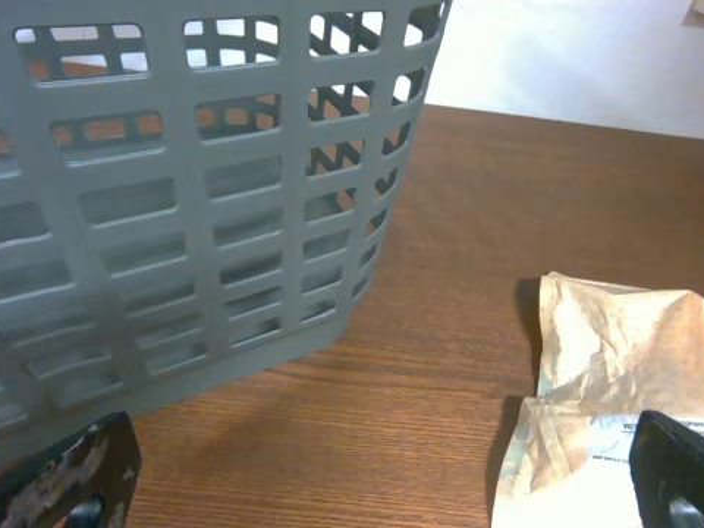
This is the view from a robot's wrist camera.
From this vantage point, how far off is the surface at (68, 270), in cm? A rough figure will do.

About 17 centimeters

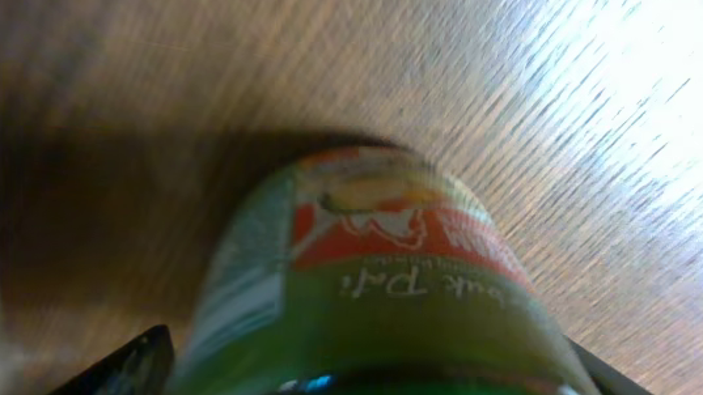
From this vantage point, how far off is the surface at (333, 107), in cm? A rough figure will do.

About 9 centimeters

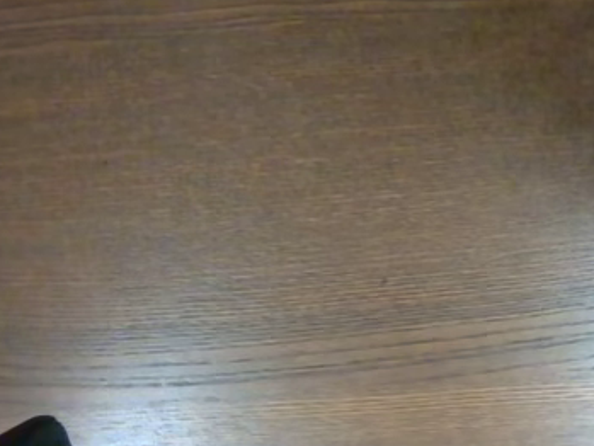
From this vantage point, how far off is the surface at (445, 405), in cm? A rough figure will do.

About 27 centimeters

